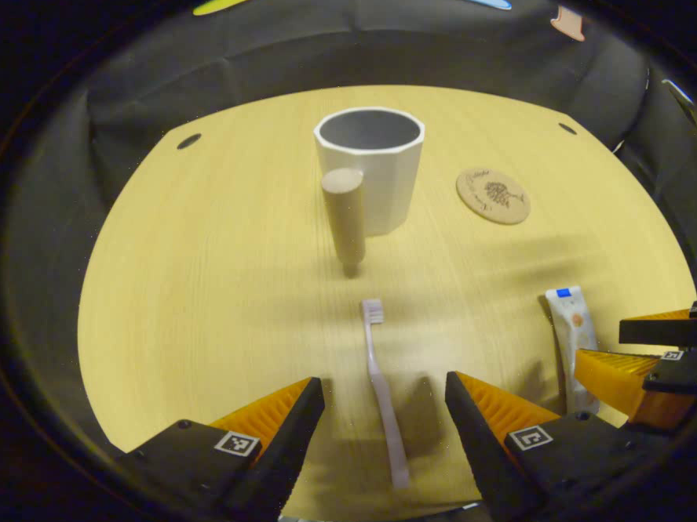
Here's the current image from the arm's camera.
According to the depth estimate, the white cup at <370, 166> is 160 millimeters from the camera.
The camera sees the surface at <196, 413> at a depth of 153 millimeters.
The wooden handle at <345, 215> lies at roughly 146 millimeters from the camera.
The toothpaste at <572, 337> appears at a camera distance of 146 millimeters.
